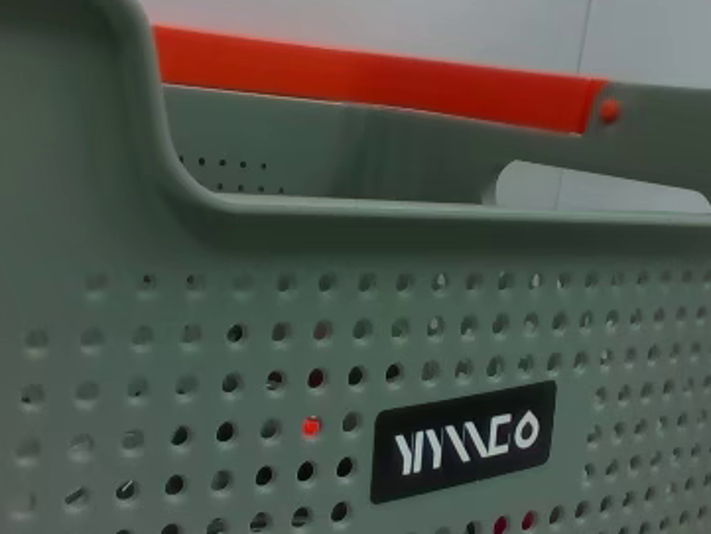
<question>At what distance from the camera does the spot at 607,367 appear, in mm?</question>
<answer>308mm</answer>
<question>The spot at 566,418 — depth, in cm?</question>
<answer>30.2cm</answer>
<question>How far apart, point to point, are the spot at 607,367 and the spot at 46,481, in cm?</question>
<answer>15.2cm</answer>
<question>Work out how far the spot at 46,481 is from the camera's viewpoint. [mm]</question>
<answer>218mm</answer>
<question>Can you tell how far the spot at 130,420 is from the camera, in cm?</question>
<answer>22.6cm</answer>
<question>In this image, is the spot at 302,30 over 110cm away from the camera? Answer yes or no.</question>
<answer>No</answer>
